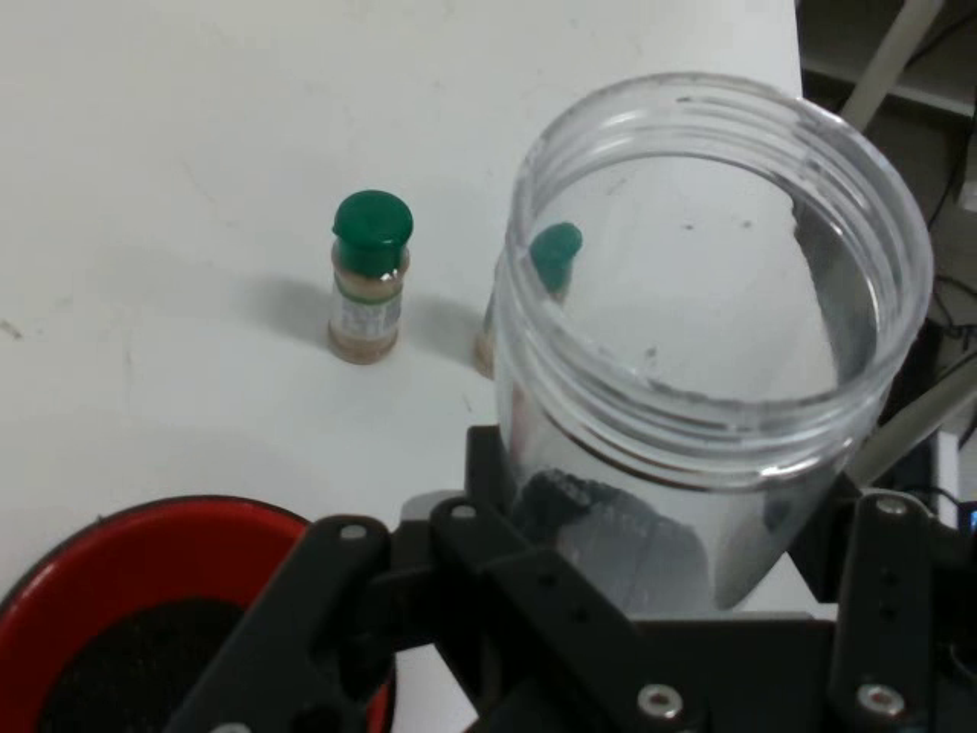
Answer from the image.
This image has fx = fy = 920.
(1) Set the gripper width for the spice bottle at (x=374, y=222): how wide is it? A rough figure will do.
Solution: 0.03 meters.
